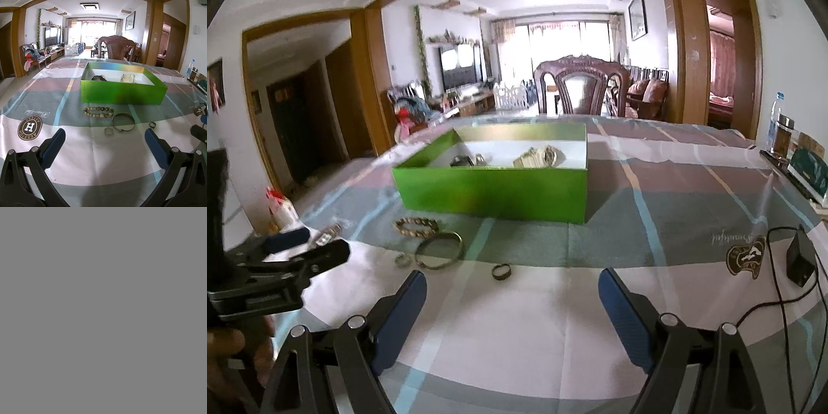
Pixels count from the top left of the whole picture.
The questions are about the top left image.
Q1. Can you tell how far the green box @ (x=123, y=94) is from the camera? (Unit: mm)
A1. ~274 millimeters

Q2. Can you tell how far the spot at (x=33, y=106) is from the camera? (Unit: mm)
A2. ~249 millimeters

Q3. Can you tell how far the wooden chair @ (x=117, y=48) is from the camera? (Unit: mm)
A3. ~980 millimeters

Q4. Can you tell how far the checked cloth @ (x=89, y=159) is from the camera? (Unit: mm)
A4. ~159 millimeters

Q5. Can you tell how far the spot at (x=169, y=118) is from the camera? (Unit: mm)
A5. ~257 millimeters

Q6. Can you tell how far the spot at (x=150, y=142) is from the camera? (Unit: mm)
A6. ~93 millimeters

